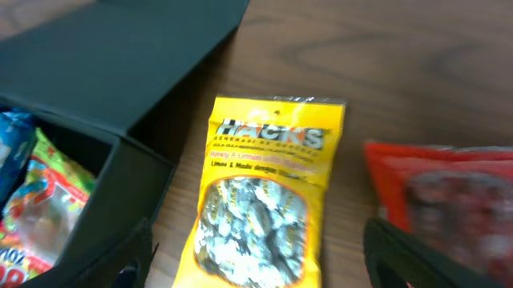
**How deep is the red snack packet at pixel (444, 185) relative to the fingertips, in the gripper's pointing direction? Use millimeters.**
73 mm

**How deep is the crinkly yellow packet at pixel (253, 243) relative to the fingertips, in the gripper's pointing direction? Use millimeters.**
67 mm

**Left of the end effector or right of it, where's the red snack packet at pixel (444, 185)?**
Right

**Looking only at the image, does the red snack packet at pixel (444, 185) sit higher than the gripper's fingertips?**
Yes

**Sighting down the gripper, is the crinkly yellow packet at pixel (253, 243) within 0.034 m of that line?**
No

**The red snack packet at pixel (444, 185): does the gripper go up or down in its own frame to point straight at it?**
Down

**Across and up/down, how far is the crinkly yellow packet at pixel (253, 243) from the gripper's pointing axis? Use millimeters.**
1 mm left and 72 mm down

